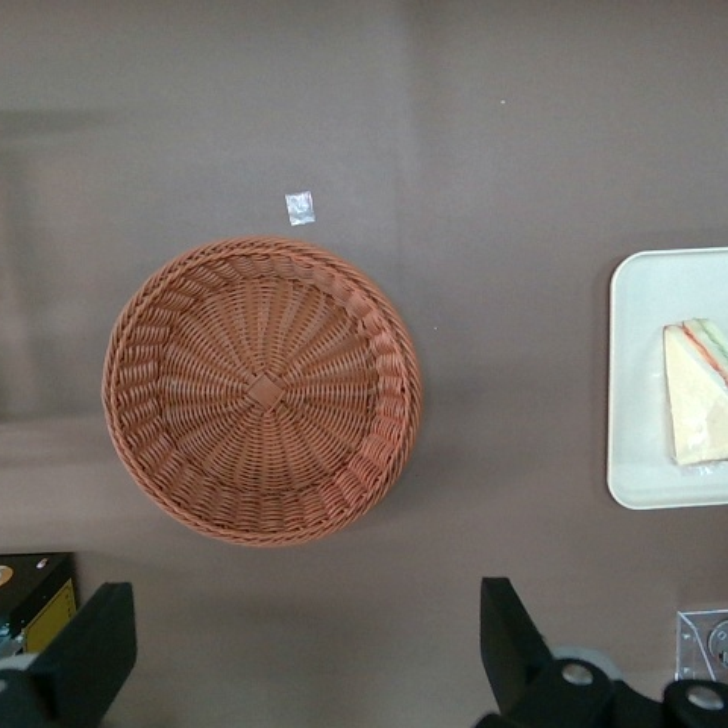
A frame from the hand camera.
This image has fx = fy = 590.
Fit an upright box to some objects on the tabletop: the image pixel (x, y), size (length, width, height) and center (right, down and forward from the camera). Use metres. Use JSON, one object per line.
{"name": "round wicker basket", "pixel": [260, 390], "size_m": [0.286, 0.282, 0.059], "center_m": [-0.096, 0.027, 0.568]}

